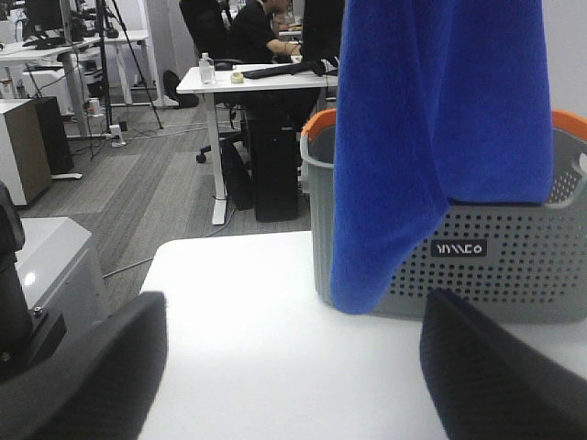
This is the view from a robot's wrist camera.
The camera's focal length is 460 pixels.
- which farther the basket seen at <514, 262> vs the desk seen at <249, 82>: the desk
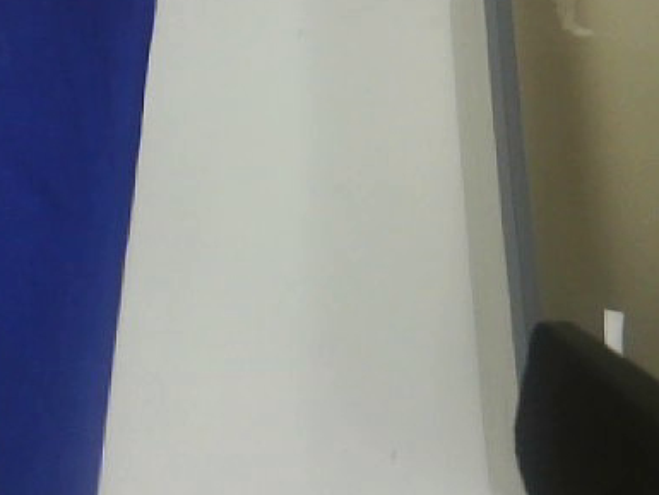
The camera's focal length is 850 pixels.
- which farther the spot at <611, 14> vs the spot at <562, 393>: the spot at <611, 14>
